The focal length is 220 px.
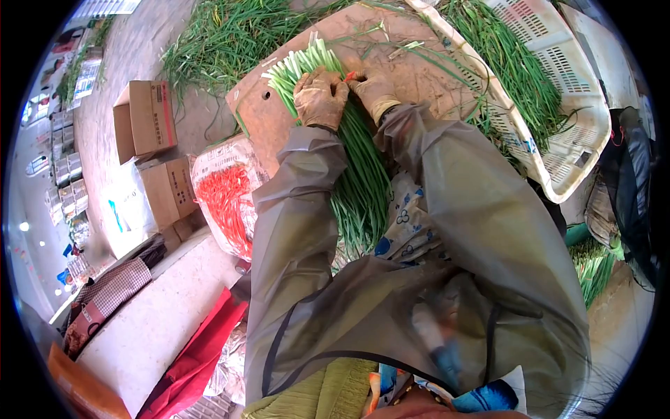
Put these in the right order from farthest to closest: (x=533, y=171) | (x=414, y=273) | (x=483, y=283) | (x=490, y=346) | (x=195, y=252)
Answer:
(x=195, y=252)
(x=533, y=171)
(x=414, y=273)
(x=483, y=283)
(x=490, y=346)

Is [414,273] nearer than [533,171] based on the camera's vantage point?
Yes

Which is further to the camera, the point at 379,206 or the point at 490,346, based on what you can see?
the point at 379,206

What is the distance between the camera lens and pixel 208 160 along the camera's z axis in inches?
27.54

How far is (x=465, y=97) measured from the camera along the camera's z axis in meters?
0.345

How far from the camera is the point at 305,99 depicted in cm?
32.7

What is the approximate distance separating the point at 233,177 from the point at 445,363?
0.721 m

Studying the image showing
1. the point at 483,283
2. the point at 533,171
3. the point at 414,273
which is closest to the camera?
the point at 483,283

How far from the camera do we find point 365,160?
0.385 m

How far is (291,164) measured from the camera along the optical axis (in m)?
0.334

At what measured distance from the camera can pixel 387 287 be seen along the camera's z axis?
0.872ft

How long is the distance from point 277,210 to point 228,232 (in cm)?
55.2

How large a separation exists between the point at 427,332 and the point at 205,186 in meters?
0.794

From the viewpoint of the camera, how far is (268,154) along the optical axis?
49.4 centimetres

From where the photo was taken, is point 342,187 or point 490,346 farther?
point 342,187

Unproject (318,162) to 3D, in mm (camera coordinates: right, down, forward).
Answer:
(-30, -78, 327)

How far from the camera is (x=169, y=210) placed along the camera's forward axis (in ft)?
2.707

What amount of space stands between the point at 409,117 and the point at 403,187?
125 millimetres

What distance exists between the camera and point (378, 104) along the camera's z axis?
12.25 inches

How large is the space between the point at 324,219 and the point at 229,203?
51.4 centimetres

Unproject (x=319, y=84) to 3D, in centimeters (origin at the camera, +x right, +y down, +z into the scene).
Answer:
(-3.1, -21.3, 31.1)

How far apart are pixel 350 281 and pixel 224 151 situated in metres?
0.649

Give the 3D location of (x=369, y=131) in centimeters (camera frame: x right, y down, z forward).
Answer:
(5.9, -15.3, 37.9)
